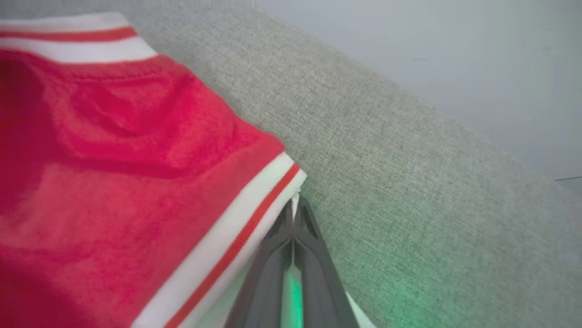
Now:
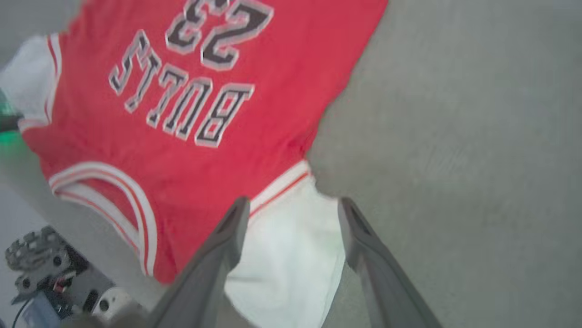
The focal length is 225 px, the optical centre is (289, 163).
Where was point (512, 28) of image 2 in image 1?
out of view
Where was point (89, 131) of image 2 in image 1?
out of view
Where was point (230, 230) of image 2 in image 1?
on the gripper
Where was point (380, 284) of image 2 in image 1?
on the gripper
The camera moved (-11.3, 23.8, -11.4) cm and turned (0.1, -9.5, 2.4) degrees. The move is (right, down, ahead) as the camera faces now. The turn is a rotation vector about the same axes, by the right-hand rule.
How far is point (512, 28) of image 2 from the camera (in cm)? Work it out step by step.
Same point in image 1: out of view, so can't triangulate
Estimated depth ~ 18.1 cm
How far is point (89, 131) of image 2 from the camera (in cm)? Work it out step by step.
Same point in image 1: out of view, so can't triangulate
Estimated depth ~ 22.7 cm
